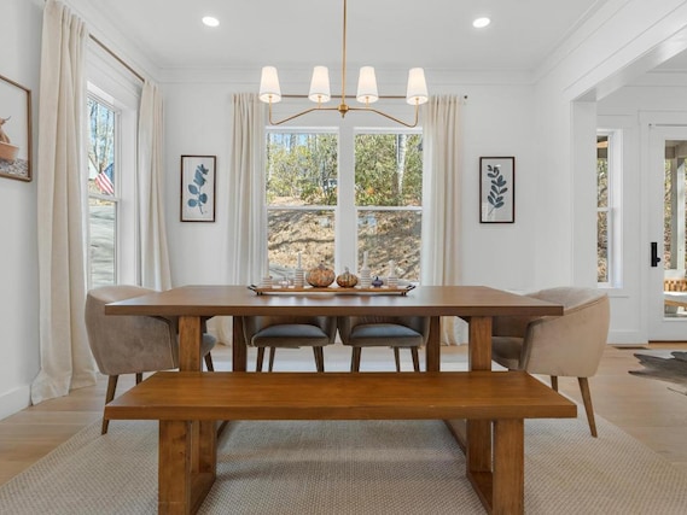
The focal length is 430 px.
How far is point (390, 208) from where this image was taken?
4.62m

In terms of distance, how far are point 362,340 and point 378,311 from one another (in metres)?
0.90

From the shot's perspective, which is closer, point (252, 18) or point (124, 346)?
point (124, 346)

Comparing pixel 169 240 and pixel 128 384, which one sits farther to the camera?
pixel 169 240

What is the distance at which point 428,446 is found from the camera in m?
2.17

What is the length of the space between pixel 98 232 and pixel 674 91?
19.5ft

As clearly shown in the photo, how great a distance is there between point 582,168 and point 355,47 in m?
2.33

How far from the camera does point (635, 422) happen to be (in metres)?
2.47

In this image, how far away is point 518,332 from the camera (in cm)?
268

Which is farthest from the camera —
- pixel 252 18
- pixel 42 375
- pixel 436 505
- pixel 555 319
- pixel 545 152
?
pixel 545 152

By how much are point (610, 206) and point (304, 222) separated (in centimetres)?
329

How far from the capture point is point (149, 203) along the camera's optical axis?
4060mm

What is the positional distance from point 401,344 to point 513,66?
3345 millimetres

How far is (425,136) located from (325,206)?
1273 mm

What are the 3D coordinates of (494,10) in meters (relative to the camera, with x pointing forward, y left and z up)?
(3.37, -1.19, 1.95)

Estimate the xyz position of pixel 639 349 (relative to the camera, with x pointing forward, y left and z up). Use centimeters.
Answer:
(427, -297, -92)

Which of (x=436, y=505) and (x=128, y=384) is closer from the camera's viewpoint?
(x=436, y=505)

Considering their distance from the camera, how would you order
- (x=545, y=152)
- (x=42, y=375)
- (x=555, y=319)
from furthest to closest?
1. (x=545, y=152)
2. (x=42, y=375)
3. (x=555, y=319)

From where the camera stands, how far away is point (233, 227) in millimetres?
4371

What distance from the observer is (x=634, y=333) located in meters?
4.49

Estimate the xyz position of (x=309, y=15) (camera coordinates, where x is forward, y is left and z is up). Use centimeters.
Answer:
(343, 27, 195)

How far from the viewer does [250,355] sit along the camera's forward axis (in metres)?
4.09

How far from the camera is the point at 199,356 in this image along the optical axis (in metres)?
1.87
